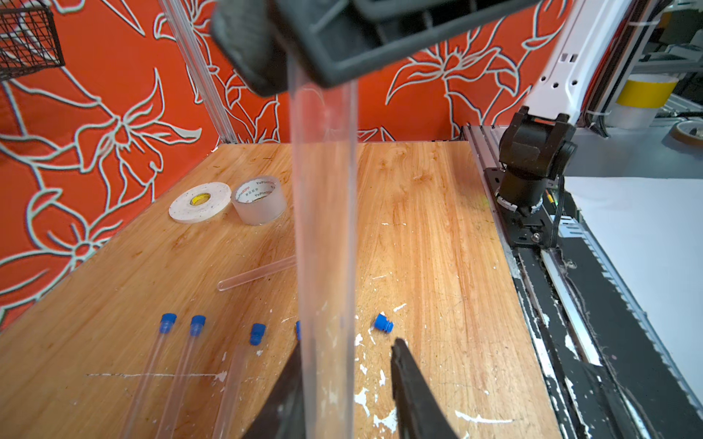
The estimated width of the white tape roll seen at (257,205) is 8.8 cm.
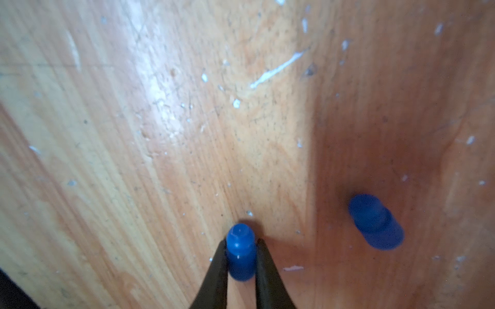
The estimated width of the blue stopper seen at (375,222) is 1.5 cm.
